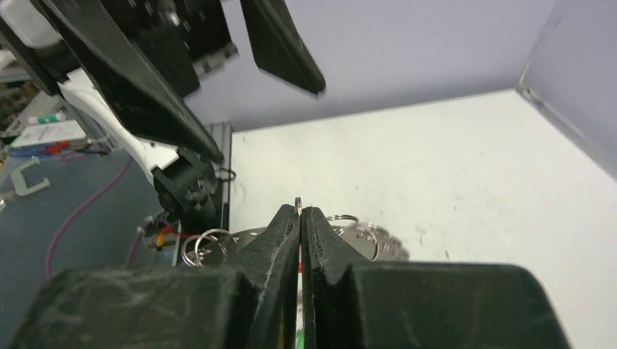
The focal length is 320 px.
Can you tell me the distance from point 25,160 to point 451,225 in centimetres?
94.3

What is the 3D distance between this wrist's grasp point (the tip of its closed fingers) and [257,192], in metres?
0.476

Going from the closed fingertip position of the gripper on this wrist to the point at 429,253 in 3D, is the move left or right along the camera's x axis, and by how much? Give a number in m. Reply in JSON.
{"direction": "right", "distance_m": 0.198}

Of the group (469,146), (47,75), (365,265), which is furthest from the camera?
(469,146)

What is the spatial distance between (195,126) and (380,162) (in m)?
0.529

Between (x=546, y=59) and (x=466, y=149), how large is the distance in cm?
32.0

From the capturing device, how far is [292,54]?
0.193 metres

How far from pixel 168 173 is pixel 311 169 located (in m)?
0.287

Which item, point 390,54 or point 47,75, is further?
point 390,54

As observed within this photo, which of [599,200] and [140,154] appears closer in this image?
[140,154]

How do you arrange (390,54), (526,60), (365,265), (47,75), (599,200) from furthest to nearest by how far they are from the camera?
(526,60)
(390,54)
(599,200)
(47,75)
(365,265)

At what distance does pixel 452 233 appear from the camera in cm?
52.0

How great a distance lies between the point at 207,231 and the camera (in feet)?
1.758

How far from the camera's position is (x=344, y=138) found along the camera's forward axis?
2.323ft

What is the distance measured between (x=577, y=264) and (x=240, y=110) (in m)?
0.704

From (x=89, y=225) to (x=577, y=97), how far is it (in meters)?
1.025

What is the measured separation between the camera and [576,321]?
1.356 ft

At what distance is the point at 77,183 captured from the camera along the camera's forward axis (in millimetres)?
673

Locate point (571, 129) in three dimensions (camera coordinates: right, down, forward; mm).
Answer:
(576, -98, 678)

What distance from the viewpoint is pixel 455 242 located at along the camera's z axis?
507 mm

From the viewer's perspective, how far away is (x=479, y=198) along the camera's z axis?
564 millimetres

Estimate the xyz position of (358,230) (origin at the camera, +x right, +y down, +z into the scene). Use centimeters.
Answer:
(8.6, 9.4, 52.4)

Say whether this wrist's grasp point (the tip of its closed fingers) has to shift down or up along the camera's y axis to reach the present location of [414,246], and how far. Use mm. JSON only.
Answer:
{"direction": "down", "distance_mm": 99}

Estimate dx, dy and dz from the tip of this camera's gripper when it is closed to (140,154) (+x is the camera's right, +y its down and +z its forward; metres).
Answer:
(-0.237, -0.046, 0.305)

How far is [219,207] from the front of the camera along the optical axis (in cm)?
57.4

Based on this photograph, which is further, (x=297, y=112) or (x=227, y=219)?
(x=297, y=112)

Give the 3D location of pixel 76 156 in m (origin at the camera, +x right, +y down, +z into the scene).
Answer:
(-0.540, -0.041, 0.735)
